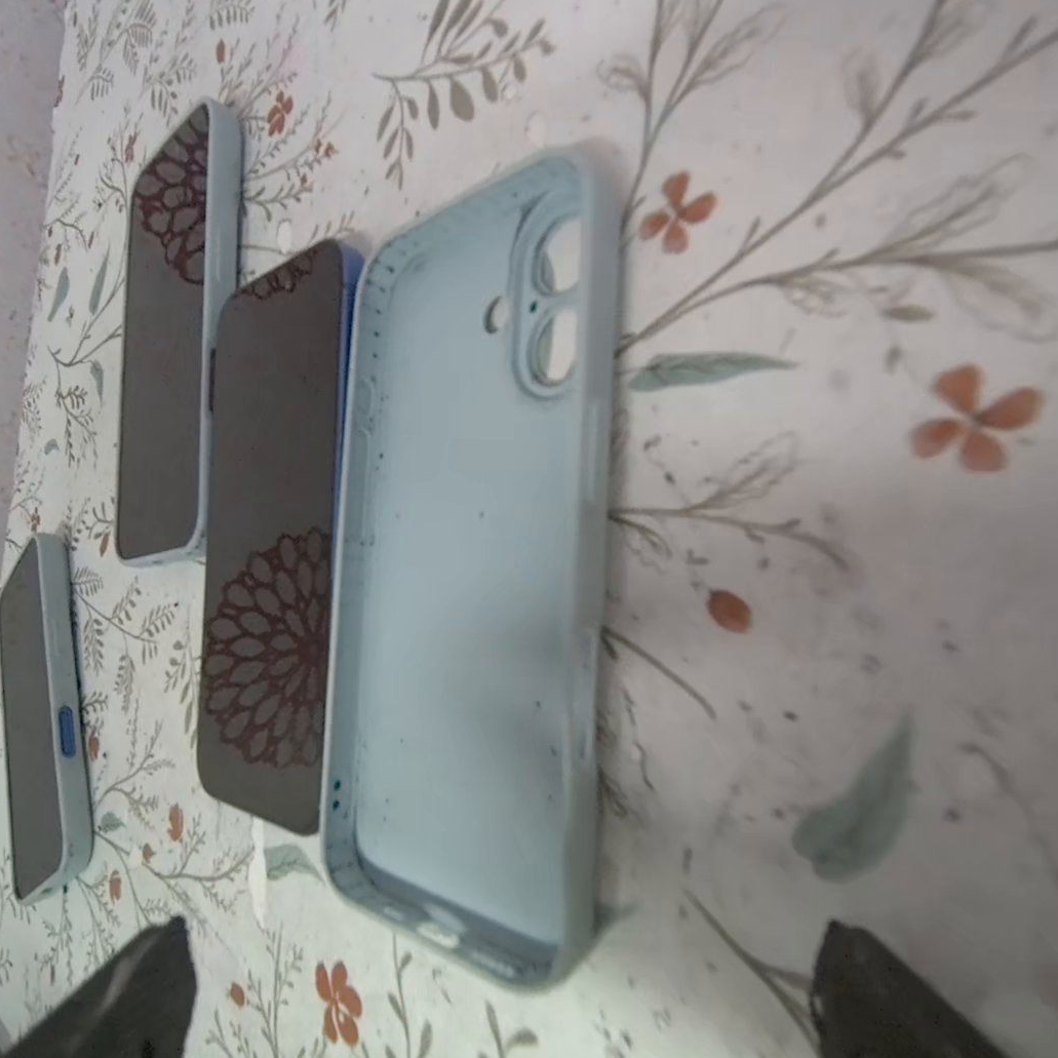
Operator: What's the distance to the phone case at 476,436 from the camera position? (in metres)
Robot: About 0.154 m from the camera.
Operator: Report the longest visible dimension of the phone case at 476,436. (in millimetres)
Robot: I'd put the phone case at 476,436 at 157 mm.
